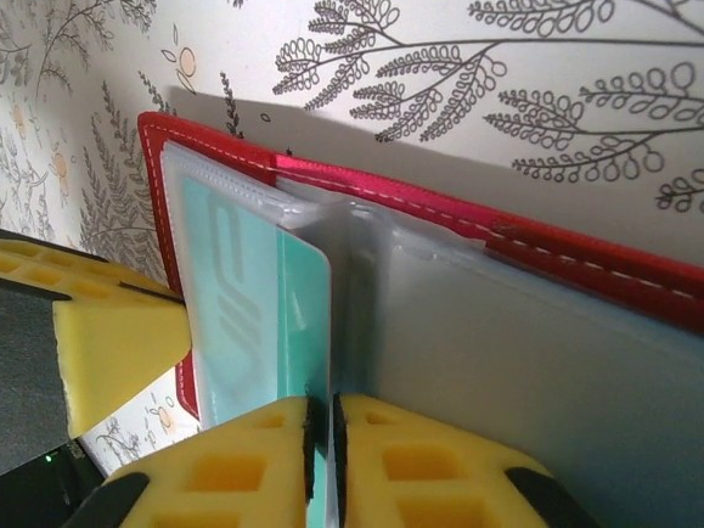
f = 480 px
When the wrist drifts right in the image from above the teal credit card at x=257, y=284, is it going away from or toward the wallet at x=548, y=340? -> toward
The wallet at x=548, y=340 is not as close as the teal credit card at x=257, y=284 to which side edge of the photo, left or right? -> left
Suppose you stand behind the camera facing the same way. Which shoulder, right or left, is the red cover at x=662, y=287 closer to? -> right
